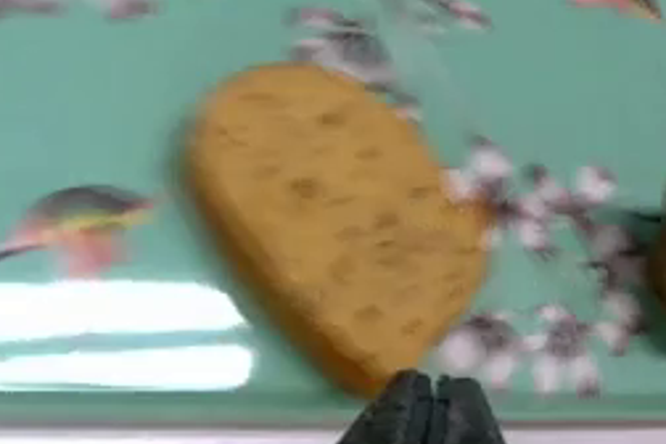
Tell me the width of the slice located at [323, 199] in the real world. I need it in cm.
10.8 cm
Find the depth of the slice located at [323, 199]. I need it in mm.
341 mm
